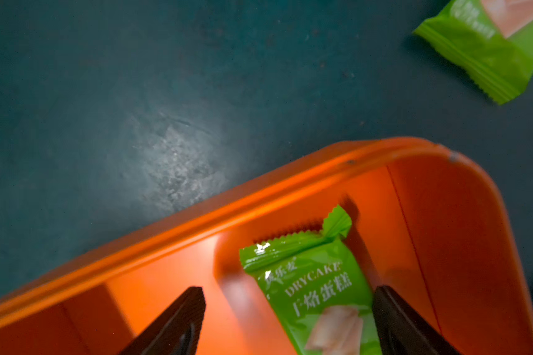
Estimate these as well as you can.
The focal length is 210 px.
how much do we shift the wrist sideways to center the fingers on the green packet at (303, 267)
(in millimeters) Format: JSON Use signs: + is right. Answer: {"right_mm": 11}
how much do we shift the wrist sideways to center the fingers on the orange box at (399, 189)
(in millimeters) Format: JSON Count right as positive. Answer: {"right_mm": 60}
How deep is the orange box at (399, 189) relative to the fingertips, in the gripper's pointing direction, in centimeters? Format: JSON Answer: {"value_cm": 3.2}
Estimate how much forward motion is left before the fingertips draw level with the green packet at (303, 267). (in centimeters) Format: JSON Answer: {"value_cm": 0.8}
